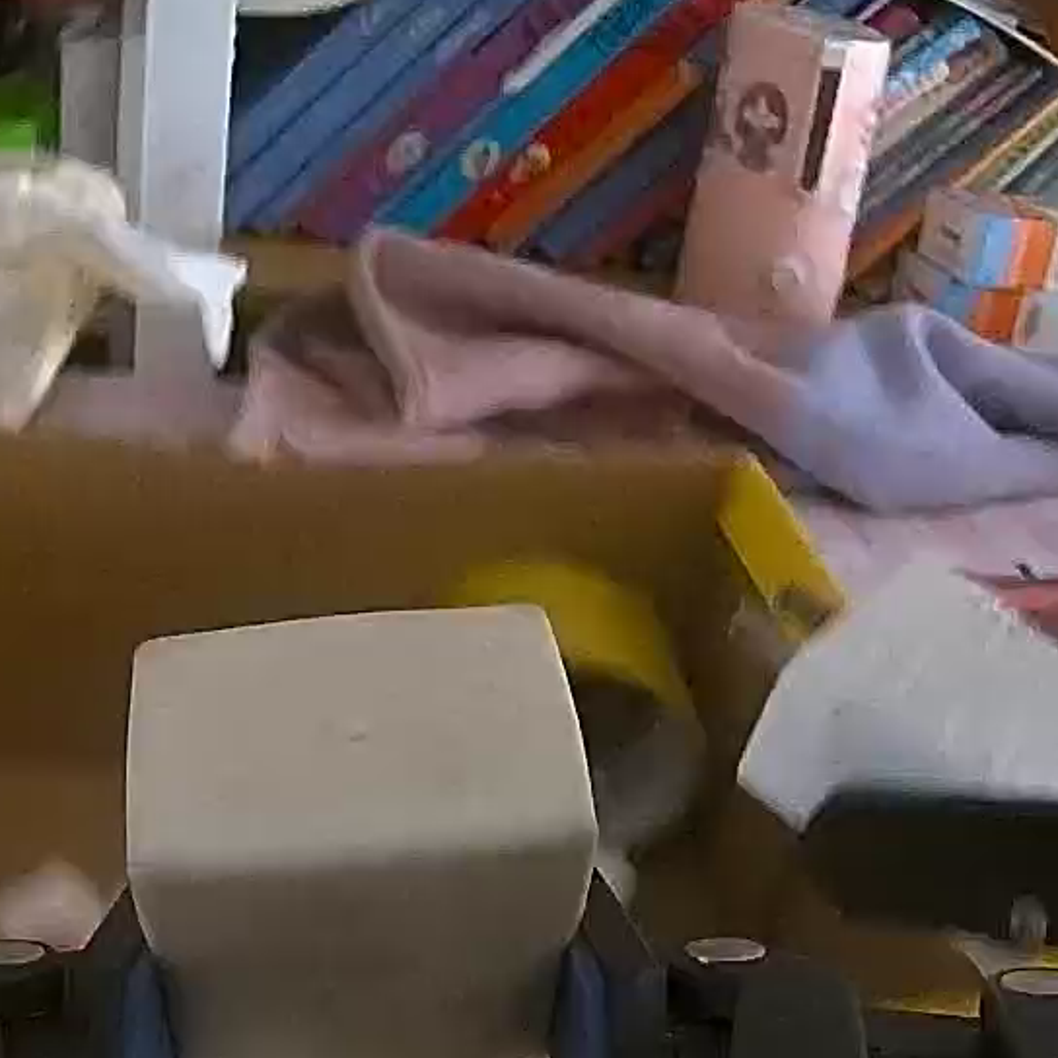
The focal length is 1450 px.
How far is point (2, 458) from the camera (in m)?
0.38
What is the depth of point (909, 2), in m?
0.71
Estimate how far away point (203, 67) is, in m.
0.62
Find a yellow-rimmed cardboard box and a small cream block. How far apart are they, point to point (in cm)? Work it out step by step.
Yellow-rimmed cardboard box: at (34, 753), depth ≈ 43.0 cm
Small cream block: at (356, 806), depth ≈ 10.6 cm
Gap in the image plane ≈ 11.3 cm
Depth gap = 43.0 - 10.6 = 32.4 cm
Straight-line distance = sqrt(gap in the image plane^2 + depth gap^2) = sqrt(11.3^2 + 32.4^2) = 34.3 cm
